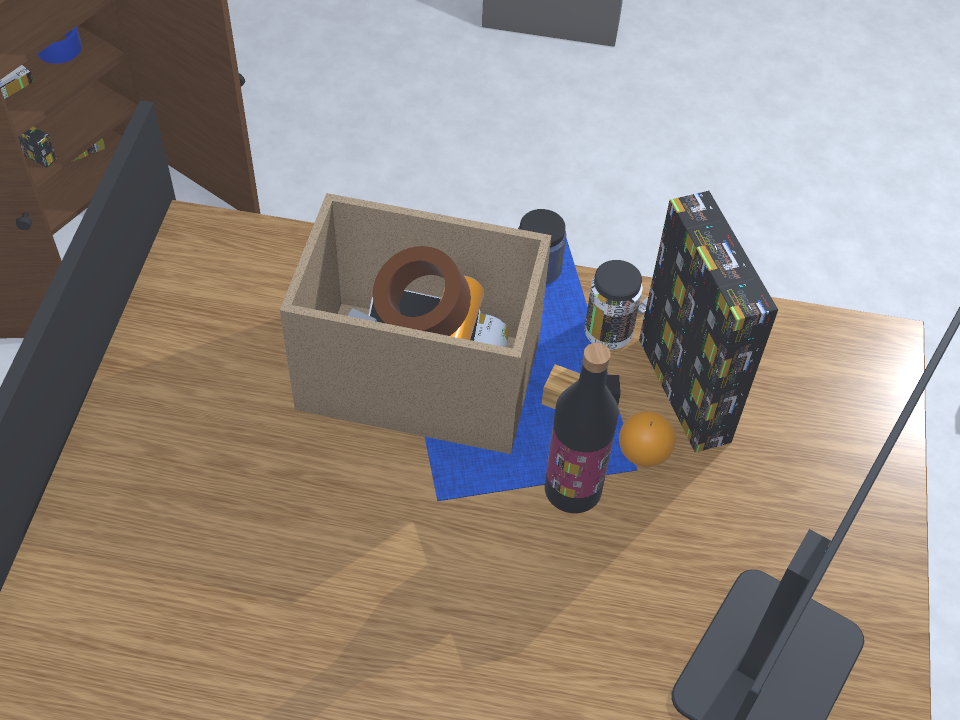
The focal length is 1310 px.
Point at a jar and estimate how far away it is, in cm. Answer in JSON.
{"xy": [613, 304], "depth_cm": 176.4}
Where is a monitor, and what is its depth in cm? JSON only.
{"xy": [813, 641], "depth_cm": 159.4}
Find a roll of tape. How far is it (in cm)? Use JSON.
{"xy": [412, 269], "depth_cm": 167.4}
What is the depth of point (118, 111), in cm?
282.5
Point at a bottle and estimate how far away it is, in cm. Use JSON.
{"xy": [582, 436], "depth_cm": 154.6}
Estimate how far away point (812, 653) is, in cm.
158.5
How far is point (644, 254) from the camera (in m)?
2.85
